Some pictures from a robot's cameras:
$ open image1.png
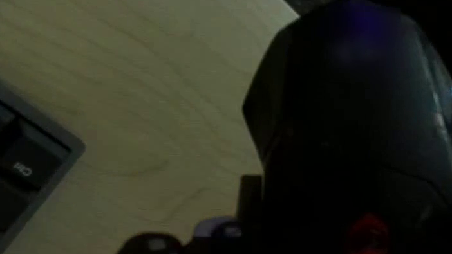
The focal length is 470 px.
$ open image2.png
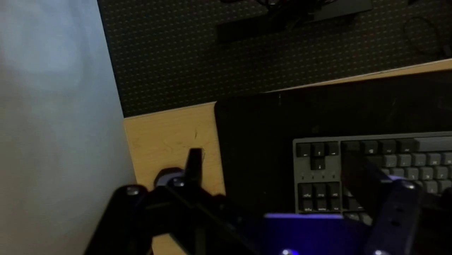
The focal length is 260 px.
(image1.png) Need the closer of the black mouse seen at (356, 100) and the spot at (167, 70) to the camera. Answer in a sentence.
Weighing the black mouse seen at (356, 100) against the spot at (167, 70) for camera distance, the nearer is the black mouse seen at (356, 100).
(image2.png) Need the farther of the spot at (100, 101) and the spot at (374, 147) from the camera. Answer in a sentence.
For the spot at (100, 101) versus the spot at (374, 147), the deeper object is the spot at (100, 101).
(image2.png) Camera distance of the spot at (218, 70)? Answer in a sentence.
Along the camera's viewing axis, the spot at (218, 70) is 1119 mm out.
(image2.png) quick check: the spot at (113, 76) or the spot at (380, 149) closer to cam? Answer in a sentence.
Looking at the spot at (113, 76) and the spot at (380, 149), the camera sits closer to the spot at (380, 149).
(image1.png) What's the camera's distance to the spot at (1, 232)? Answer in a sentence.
Measured from the camera, the spot at (1, 232) is 191 mm away.
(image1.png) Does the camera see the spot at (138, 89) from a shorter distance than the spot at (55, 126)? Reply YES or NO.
NO
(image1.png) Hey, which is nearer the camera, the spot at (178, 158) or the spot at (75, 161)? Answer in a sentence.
The spot at (178, 158) and the spot at (75, 161) differ in depth, and the closer of them is the spot at (75, 161).
